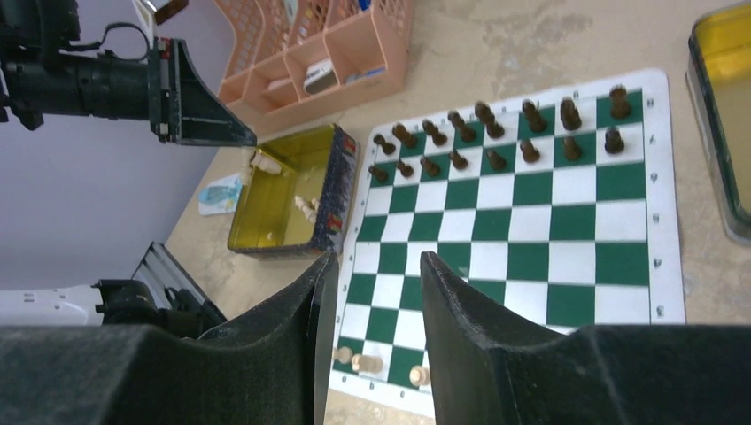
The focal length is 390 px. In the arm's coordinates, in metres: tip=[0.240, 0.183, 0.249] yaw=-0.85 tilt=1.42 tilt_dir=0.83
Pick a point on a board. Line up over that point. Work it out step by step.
Board: pixel (551, 229)
Going straight down, the gripper lands at: (539, 345)
Gap right in the picture ≈ 0.029 m
Gap up in the picture ≈ 0.098 m
Picture right, in the arm's axes = (cos(yaw), sin(yaw)) = (cos(-0.85), sin(-0.85)) = (0.660, -0.751)
Picture up, in the arm's axes = (-sin(yaw), cos(yaw)) = (0.751, 0.660)
Move = gap right × picture right + gap up × picture up = 0.029 × (0.660, -0.751) + 0.098 × (0.751, 0.660) = (0.093, 0.043) m
New position = tip + move = (0.240, 0.183) + (0.093, 0.043) = (0.333, 0.226) m
Length of the move = √(0.093² + 0.043²) = 0.102 m
Lined up before the move (within 0.02 m)? 0.102 ≥ 0.02, so no
